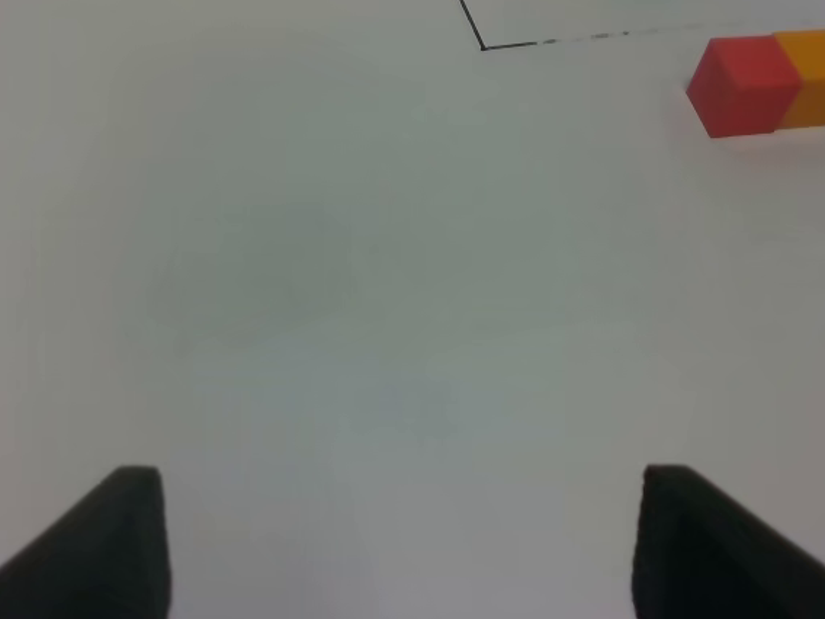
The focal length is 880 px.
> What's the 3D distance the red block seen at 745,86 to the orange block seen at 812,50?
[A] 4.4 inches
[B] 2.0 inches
B
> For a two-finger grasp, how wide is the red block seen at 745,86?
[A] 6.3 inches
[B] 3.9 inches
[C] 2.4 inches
C
